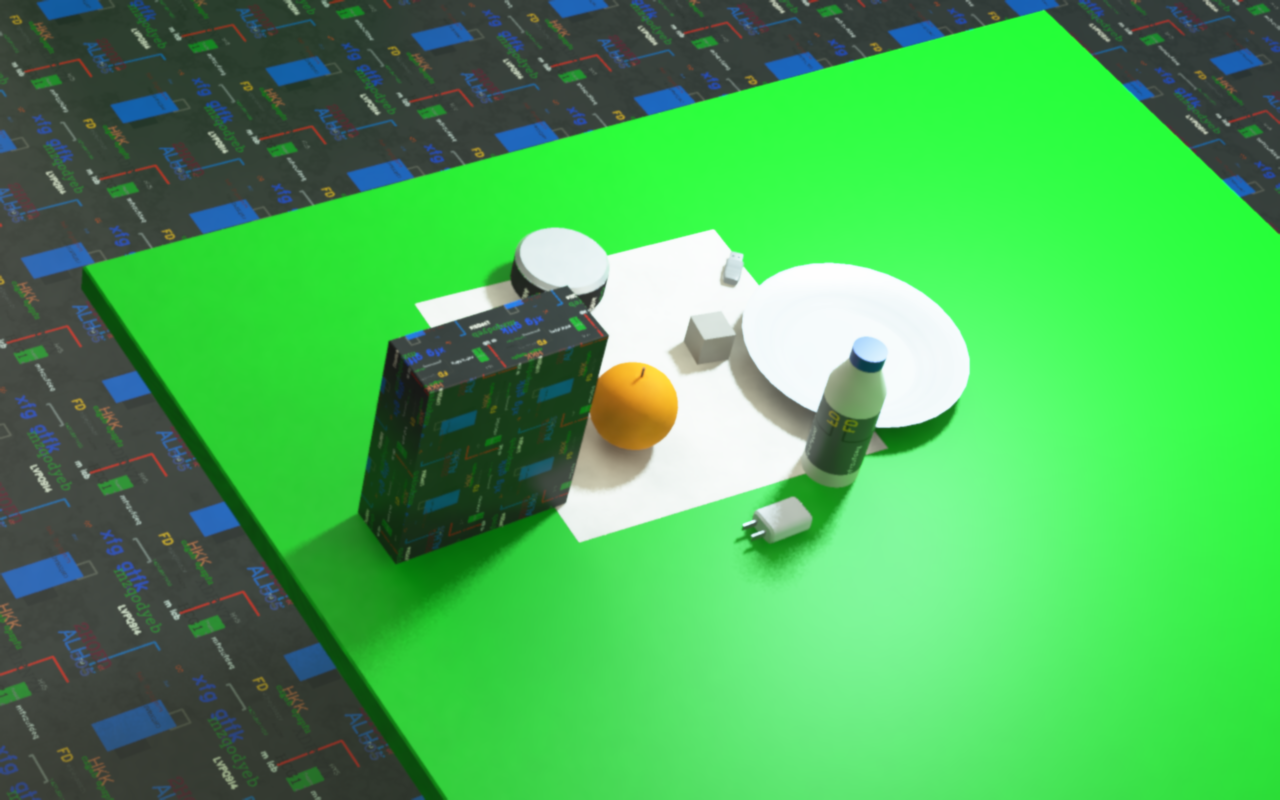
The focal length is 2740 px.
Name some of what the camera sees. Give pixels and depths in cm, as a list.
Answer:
- block [709,337]: 238.0 cm
- box [480,422]: 209.8 cm

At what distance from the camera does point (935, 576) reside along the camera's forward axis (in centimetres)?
227.3

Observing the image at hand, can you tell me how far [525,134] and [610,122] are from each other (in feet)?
0.446

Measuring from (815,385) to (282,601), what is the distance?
1039mm

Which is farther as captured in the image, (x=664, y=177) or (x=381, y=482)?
(x=664, y=177)

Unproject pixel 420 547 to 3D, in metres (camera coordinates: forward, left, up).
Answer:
(2.170, 0.174, -0.117)

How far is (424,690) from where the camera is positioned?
2084 millimetres

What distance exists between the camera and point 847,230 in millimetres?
2568

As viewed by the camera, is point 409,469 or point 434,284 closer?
point 409,469

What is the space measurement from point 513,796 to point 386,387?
32.4 centimetres

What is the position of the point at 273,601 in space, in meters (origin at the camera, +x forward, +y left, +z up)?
(3.229, 0.431, -0.237)

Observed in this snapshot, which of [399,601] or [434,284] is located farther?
[434,284]

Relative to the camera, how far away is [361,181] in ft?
12.431

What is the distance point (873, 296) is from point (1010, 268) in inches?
6.45

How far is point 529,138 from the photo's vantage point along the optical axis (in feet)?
12.879

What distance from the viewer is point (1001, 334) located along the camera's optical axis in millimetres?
2506

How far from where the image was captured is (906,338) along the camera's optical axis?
2.467 meters

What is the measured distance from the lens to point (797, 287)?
247.2cm
